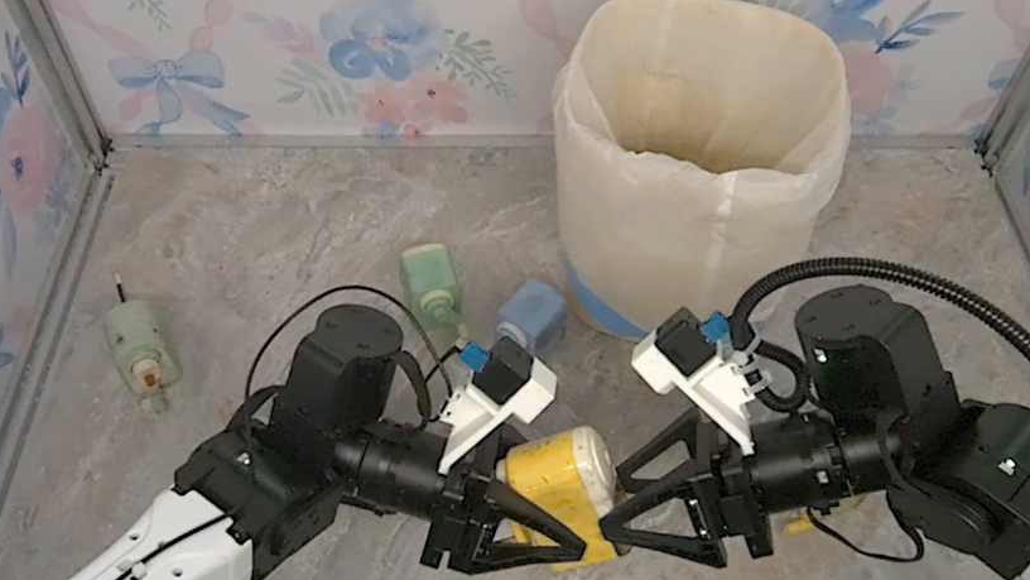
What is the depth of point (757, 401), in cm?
59.9
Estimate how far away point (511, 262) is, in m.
1.110
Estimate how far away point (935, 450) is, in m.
0.546
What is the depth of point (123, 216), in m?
1.157
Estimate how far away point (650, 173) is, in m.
0.800
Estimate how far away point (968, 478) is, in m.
0.499
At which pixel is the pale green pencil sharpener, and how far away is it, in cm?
(143, 353), 94.3 cm
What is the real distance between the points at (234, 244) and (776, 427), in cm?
73.0
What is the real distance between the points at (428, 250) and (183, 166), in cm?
39.1
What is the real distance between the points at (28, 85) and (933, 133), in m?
1.156
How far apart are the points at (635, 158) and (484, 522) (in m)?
0.344
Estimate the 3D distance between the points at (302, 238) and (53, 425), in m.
0.336
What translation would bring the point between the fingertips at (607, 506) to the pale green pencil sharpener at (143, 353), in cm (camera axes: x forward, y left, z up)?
30.7, 42.7, 6.6
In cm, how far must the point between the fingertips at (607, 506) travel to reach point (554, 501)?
4.6
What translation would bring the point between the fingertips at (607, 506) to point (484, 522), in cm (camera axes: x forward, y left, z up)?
-3.7, 8.3, 0.0
